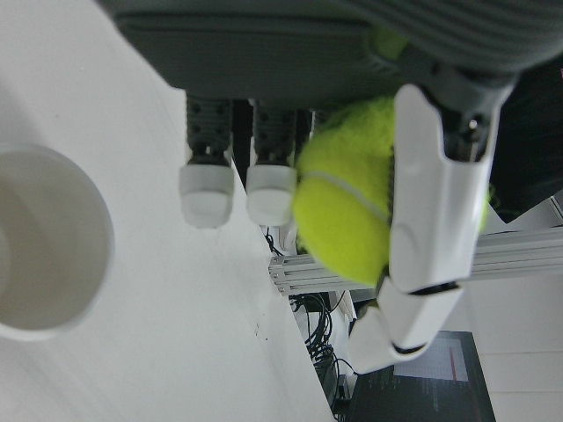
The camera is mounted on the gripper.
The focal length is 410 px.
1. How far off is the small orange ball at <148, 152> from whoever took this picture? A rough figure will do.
Not found
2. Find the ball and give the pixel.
<347, 216>
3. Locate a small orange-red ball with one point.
No small orange-red ball in view
